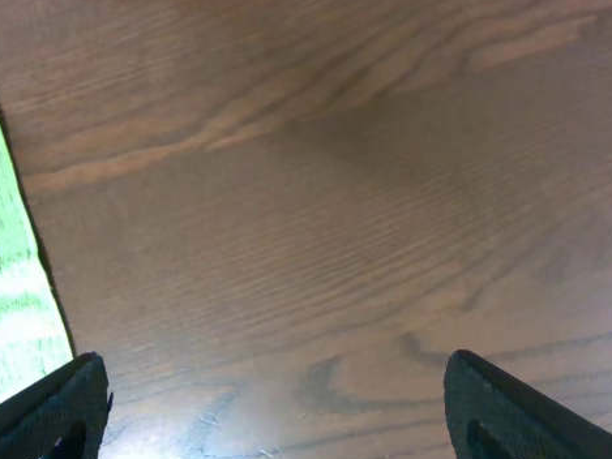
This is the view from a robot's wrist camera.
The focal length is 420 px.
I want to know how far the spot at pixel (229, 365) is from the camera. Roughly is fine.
The spot at pixel (229, 365) sits about 307 mm away.
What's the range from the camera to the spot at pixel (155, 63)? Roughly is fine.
Its depth is about 341 mm.
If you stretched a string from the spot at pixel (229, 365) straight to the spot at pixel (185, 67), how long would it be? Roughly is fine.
It's about 241 mm.
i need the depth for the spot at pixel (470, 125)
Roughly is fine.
Depth: 353 mm.
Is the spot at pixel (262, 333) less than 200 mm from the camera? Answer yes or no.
No.
